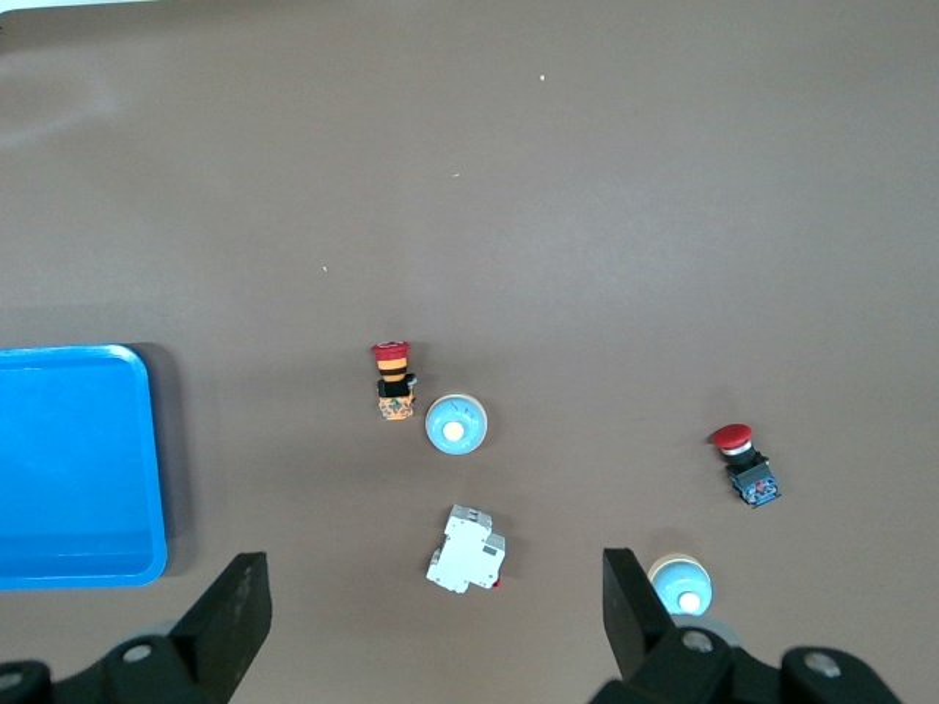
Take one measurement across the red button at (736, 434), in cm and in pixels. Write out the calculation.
Actual span: about 3.8 cm
Opposite edges: (713, 444), (750, 429)
Apparent span = sqrt((750 - 713)^2 + (444 - 429)^2) = 40 px
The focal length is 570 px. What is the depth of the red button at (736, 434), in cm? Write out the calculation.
Distance = focal length * actual span / apparent span = 570 * 3.8 / 40 = 54.1 cm
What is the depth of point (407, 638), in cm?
63.3
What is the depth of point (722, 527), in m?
0.599
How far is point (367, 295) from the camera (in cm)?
59.7
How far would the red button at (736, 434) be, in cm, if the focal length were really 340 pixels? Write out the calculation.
Distance = focal length * actual span / apparent span = 340 * 3.8 / 40 = 32.3 cm
